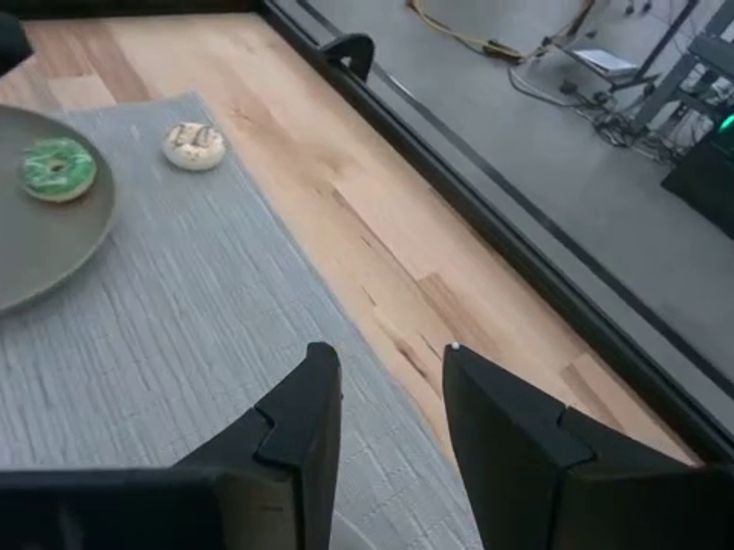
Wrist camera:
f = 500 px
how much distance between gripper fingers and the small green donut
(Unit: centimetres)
Around 32.7 centimetres, I'd say.
